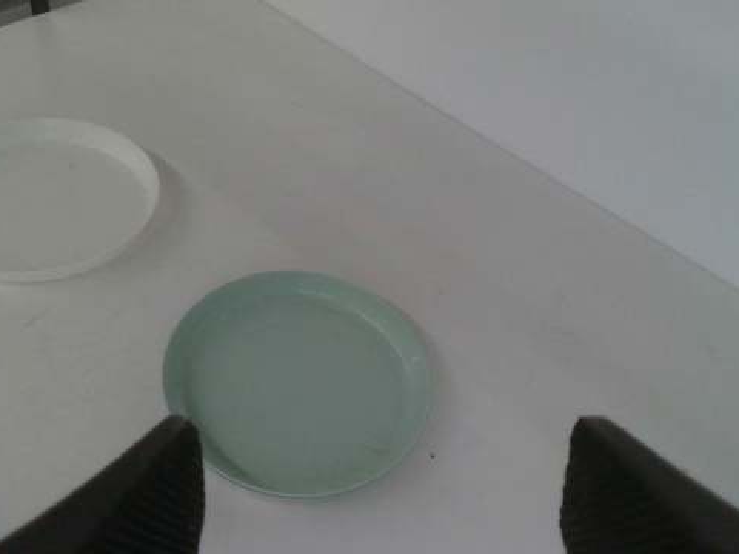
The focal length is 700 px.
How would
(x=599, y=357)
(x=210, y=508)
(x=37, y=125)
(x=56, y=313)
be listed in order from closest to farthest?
(x=210, y=508), (x=56, y=313), (x=599, y=357), (x=37, y=125)

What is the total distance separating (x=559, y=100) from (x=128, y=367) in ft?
1.47

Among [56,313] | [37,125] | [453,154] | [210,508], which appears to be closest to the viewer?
[210,508]

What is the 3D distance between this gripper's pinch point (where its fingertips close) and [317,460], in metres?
0.36

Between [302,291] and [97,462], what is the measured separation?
0.19 m

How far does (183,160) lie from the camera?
0.64 m

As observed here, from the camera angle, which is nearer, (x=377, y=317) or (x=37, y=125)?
(x=377, y=317)

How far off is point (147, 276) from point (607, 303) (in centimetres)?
38.3

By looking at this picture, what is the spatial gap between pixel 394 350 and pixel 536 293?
14.8cm

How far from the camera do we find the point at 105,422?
464mm

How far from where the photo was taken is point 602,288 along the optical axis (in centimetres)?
61.1

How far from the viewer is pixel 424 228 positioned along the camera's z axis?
629 mm

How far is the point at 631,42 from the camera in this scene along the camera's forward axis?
58.3cm

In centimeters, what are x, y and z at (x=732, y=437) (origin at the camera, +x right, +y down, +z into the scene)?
(27.0, 12.0, 53.0)

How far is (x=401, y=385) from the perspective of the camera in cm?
51.0

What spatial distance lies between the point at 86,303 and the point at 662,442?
440 mm

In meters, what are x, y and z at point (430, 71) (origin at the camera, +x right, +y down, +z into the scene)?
(0.064, -0.217, 0.739)

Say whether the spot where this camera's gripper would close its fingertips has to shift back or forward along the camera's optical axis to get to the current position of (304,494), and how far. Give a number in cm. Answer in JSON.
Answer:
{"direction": "forward", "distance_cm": 31.8}

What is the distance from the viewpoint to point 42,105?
66.5cm

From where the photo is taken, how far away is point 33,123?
0.62m

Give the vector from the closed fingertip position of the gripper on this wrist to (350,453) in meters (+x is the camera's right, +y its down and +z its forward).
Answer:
(-0.017, 0.087, 0.351)

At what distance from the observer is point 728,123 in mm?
568

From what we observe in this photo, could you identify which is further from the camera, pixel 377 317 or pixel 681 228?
pixel 681 228

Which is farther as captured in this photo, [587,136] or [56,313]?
[587,136]

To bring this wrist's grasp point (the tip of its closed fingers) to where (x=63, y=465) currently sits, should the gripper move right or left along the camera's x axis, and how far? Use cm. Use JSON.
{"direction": "left", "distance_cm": 19.8}

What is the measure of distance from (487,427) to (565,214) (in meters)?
0.26

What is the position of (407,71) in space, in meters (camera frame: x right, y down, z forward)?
(0.041, -0.224, 0.760)
